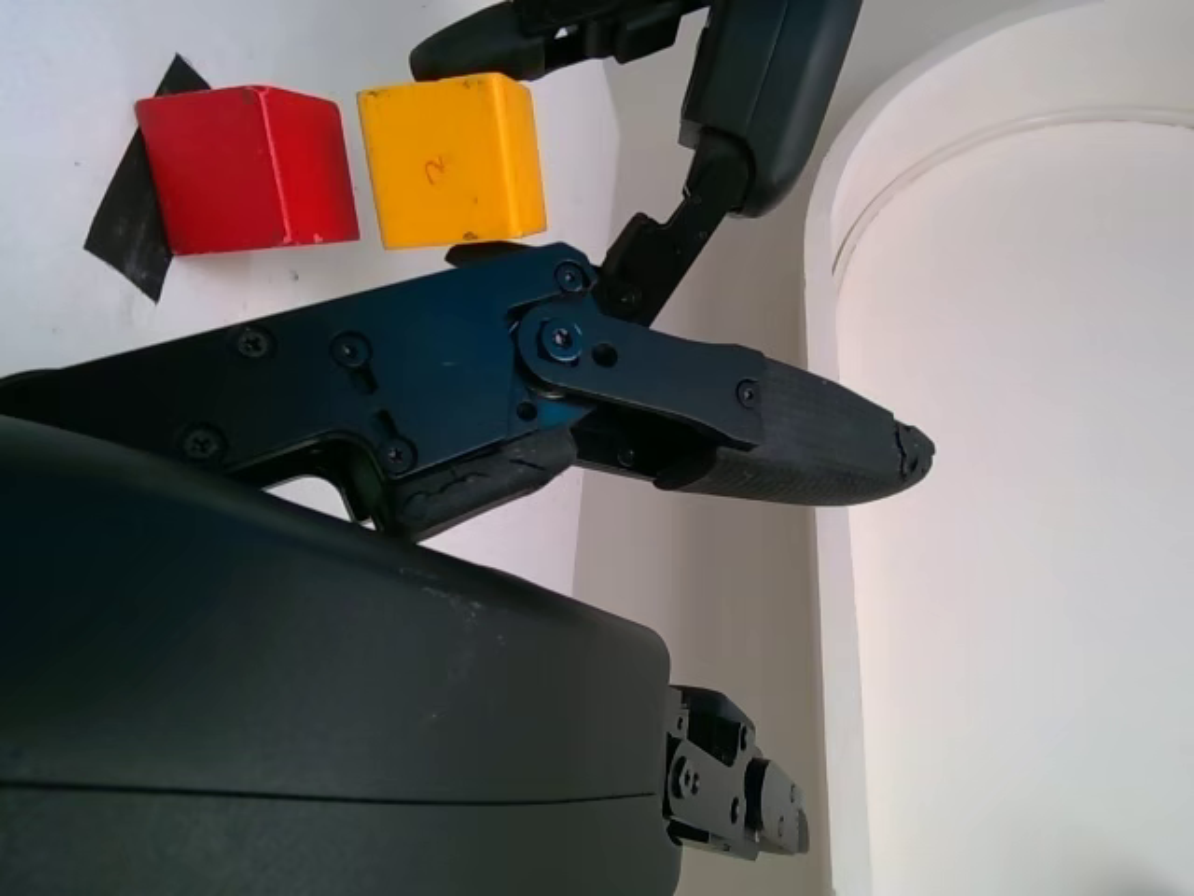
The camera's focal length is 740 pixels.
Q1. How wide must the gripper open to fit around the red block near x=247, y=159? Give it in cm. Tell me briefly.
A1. Looks like 6.3cm.

